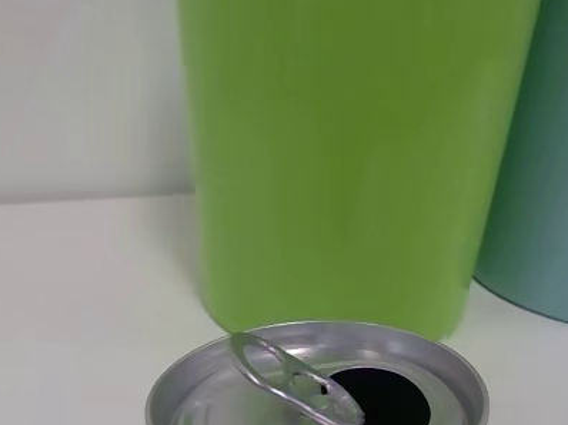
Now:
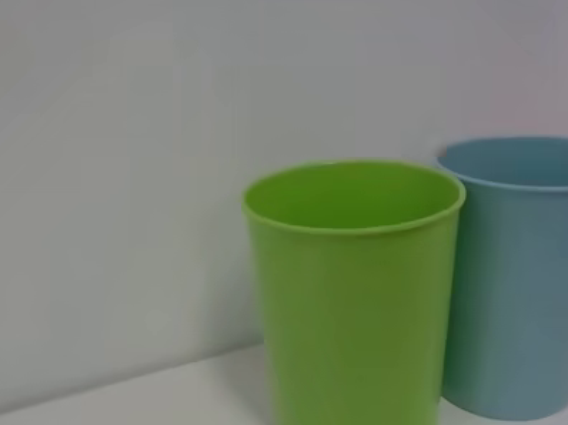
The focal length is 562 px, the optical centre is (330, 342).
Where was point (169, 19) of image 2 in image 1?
out of view
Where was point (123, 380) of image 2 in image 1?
[16, 204]
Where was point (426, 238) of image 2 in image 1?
out of view
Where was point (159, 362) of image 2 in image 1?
[72, 190]
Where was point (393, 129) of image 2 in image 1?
out of view
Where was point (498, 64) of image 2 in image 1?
out of view
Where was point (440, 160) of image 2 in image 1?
out of view
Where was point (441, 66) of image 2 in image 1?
out of view
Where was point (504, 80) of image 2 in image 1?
out of view
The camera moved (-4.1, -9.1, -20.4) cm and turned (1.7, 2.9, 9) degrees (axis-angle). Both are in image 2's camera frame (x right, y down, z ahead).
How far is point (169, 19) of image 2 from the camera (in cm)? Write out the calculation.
In image 1: out of view, so can't triangulate
Estimated depth ≈ 46.8 cm
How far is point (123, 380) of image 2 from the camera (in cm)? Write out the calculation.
In image 1: (16, 204)
Lens distortion: small
Corrected for the turn = (16, 204) rotated by (-1.7, -2.9, -9) degrees = (-38, 272)
Disparity in x = -38 - 123 = -161 px
Pixels from centre = -38 - 330 = -368 px
Depth = (focal length * move right - pixels from centre * move ahead) / disparity = (562 * (-4.1) - (-368) * (-20.4)) / (-161) = (-2304.2 - 7507.2) / (-161) = -9811.4 / (-161) = 60.9 cm
